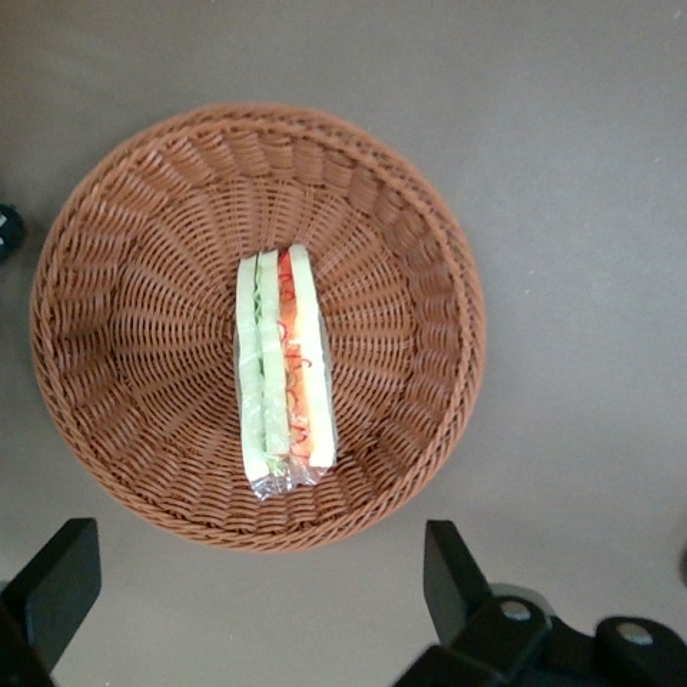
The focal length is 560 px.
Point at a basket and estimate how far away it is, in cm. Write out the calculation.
Location: (222, 185)
Edge pixels: (32, 327), (483, 327)
Apparent span = 483 - 32 = 451 px
Actual span ~ 28.8 cm
Distance = focal length * actual span / apparent span = 560 * 28.8 / 451 = 35.8 cm
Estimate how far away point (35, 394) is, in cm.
42.4
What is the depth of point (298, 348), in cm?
32.5
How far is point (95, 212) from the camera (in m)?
0.349
